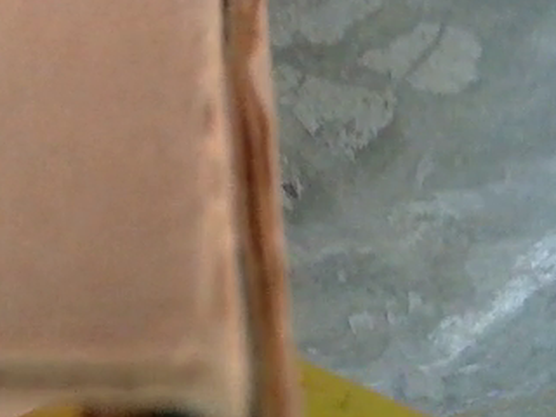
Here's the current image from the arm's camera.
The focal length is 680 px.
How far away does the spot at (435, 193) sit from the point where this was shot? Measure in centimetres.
11.6 centimetres
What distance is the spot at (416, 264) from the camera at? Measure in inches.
4.9 inches
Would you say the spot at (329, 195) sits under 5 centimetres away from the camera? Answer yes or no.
No
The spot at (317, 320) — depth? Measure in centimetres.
13.8 centimetres
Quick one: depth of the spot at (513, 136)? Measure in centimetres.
10.7 centimetres
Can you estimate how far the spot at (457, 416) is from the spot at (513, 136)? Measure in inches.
2.4 inches
